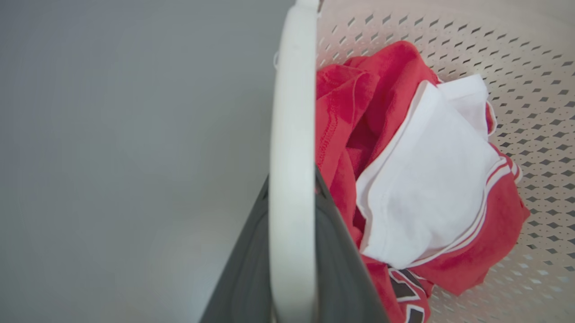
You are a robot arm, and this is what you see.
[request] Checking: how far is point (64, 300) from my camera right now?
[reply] Roughly 15.1 cm from the viewpoint.
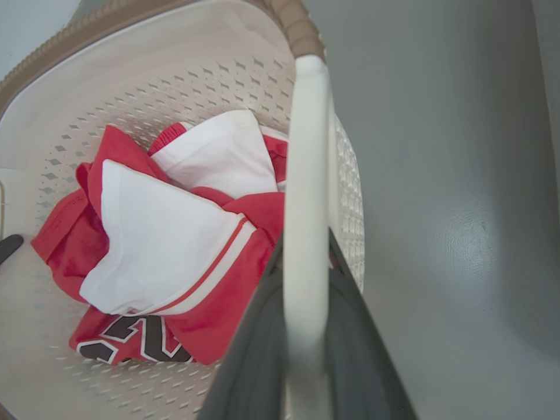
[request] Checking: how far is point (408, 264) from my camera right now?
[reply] Roughly 19.2 cm from the viewpoint.
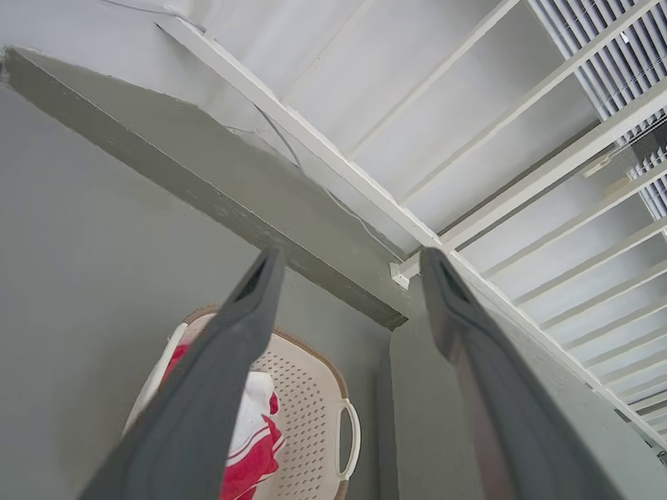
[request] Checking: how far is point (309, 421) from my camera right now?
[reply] Roughly 54.7 cm from the viewpoint.
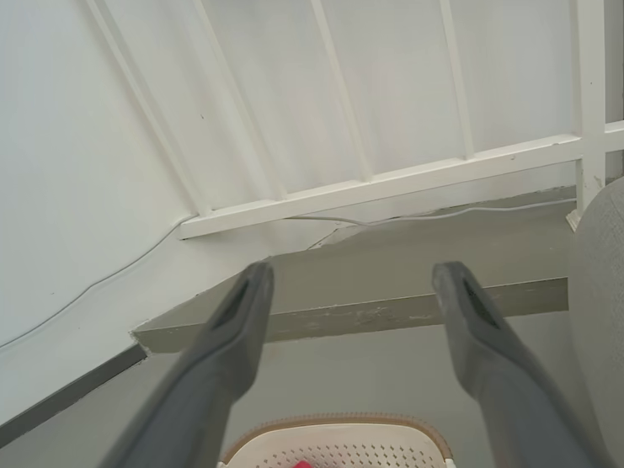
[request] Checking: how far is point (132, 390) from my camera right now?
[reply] Roughly 90.6 cm from the viewpoint.
